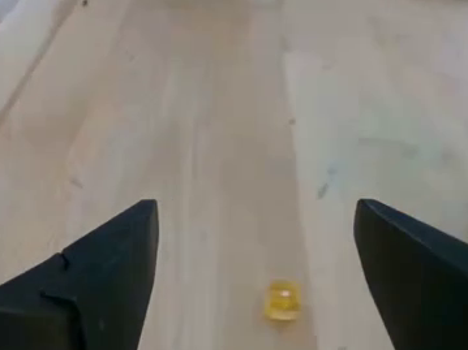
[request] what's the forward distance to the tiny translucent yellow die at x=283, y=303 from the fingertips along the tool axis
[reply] approximately 2.3 inches
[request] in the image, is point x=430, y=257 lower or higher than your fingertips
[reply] lower
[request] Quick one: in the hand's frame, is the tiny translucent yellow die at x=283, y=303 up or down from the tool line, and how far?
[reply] 3.1 inches down
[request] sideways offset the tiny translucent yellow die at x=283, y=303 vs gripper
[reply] 0.8 inches to the right
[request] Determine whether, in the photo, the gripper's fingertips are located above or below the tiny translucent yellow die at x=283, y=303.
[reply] above
